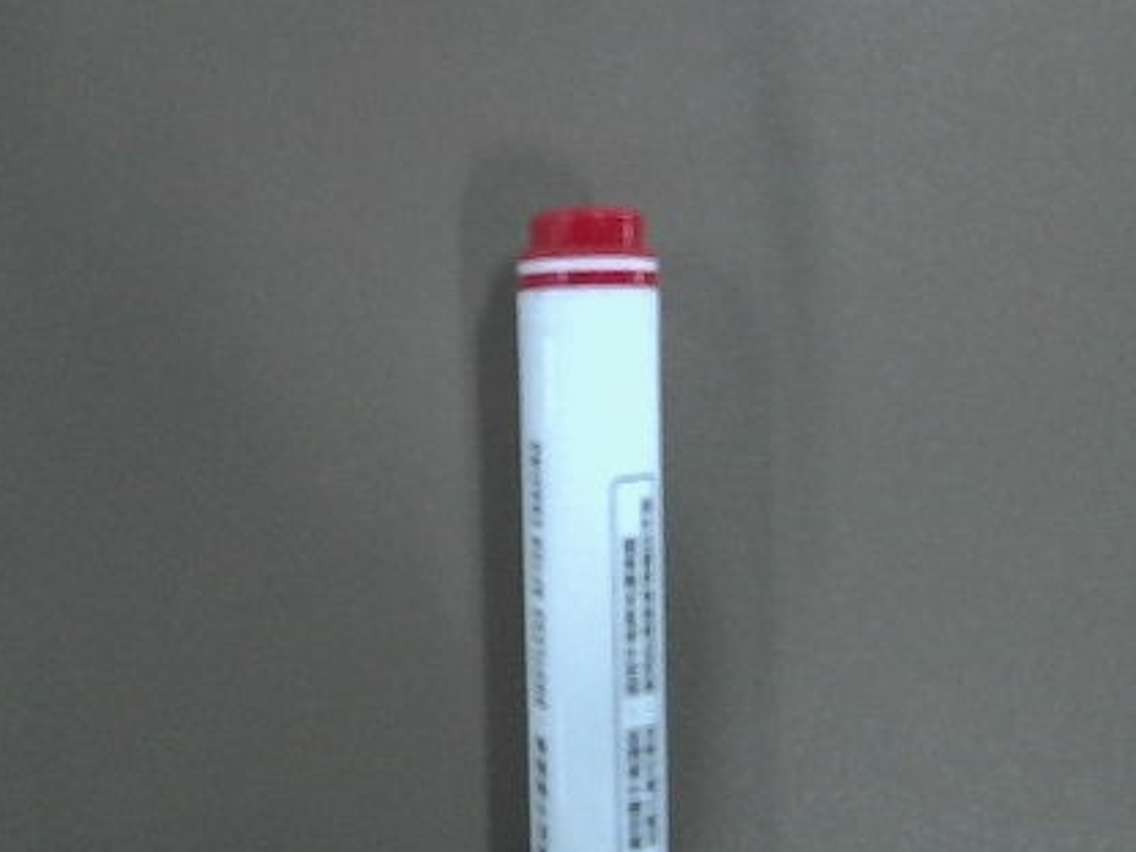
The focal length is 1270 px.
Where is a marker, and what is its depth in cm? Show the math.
Position in the image: (591, 271)
Edges: (529, 622), (663, 620)
Size in the image = √((663 - 529)² + (622 - 620)²) = 134 px
Physical size ≈ 1.4 cm
Distance = focal length × physical size / size in the image = 1270 × 1.4 / 134 = 13.3 cm
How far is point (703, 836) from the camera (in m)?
0.154
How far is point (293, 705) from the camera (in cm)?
15.1
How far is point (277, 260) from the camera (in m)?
0.149
